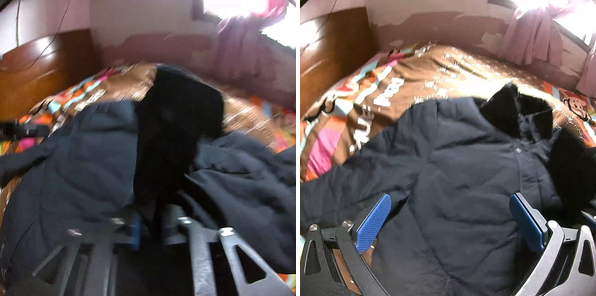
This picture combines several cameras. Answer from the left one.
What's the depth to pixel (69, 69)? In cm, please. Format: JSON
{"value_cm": 82.5}
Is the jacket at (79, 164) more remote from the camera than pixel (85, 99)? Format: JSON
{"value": false}
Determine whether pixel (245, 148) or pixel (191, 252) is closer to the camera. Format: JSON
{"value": "pixel (191, 252)"}
